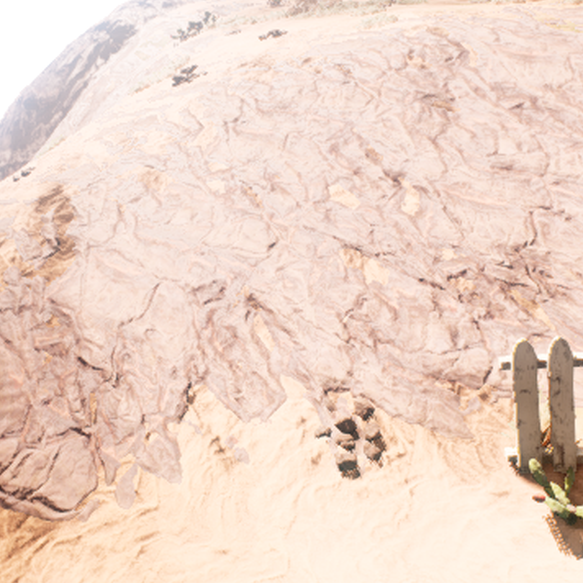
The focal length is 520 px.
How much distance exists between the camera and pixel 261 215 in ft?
21.2

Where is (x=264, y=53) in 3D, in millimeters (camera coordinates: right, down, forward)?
(-588, -4706, 10257)

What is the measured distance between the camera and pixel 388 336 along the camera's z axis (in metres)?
5.19

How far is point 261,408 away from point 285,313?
1107 mm

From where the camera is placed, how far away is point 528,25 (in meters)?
9.26

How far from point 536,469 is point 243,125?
612cm

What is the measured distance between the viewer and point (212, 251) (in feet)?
19.7

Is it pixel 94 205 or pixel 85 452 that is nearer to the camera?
pixel 85 452

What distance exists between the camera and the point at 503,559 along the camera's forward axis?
3.44 metres

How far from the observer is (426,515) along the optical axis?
149 inches

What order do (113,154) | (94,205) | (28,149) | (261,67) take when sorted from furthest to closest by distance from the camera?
(28,149) → (261,67) → (113,154) → (94,205)

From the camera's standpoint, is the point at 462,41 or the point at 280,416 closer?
the point at 280,416

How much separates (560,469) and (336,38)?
28.0 feet

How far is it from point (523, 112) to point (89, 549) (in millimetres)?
7412

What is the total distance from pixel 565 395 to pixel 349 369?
1.65 metres

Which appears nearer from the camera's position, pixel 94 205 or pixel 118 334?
pixel 118 334

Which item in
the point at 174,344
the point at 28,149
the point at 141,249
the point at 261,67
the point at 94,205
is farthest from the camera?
the point at 28,149

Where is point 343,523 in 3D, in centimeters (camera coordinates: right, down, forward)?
(33, 162, 382)

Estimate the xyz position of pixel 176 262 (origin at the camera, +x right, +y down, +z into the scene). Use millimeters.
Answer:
(-1344, -334, 5849)

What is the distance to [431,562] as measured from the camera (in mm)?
3429

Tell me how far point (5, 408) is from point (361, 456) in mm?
3151

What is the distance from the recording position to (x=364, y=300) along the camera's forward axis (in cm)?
550

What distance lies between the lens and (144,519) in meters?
3.90
